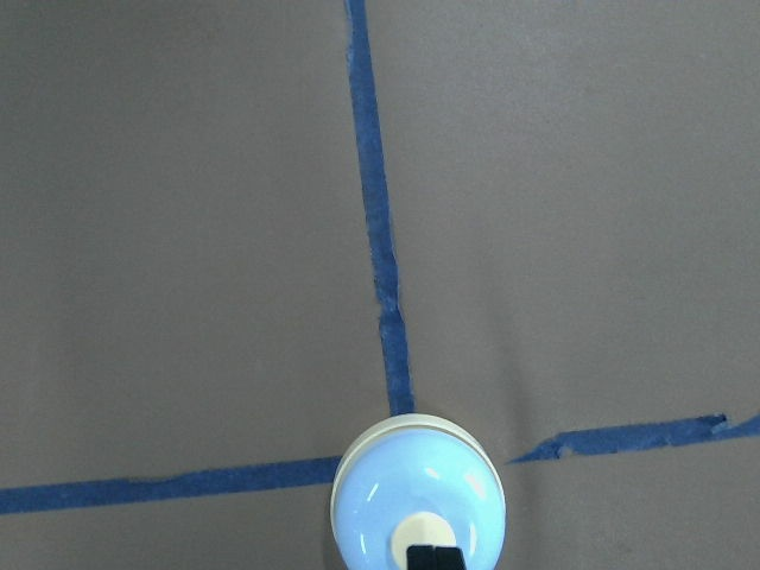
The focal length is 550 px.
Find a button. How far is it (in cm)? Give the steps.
Pixel: (417, 527)
Opposite edges: (391, 550), (448, 523)
Span in pixels = √((448 - 391)² + (550 - 523)²) = 63 px
Actual span ≈ 2.0 cm
Distance from the camera = focal length × actual span / span in pixels = 550 × 2.0 / 63 = 17.5 cm
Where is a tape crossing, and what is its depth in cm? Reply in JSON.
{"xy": [401, 398], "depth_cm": 21.4}
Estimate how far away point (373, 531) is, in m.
0.177
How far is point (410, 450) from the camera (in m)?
0.184
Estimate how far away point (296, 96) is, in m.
0.221
